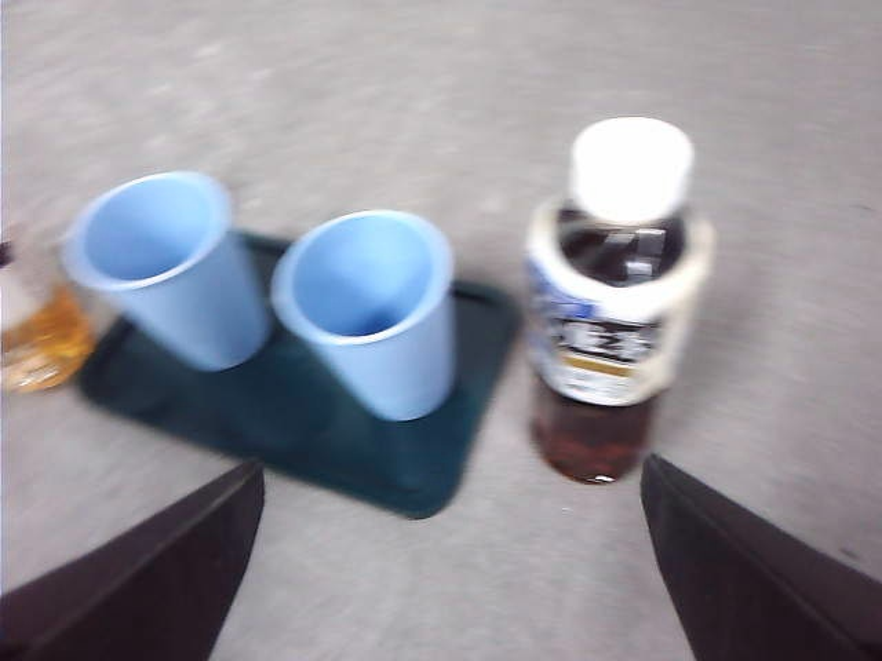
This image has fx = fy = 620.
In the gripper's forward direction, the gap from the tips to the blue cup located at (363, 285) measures 242 mm.
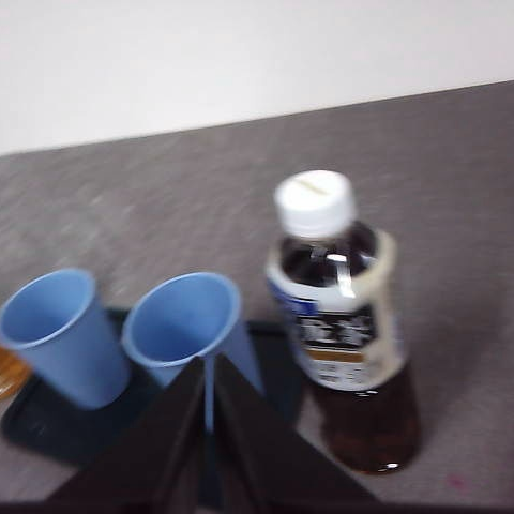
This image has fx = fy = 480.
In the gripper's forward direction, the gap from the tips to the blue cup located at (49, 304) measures 281 mm.
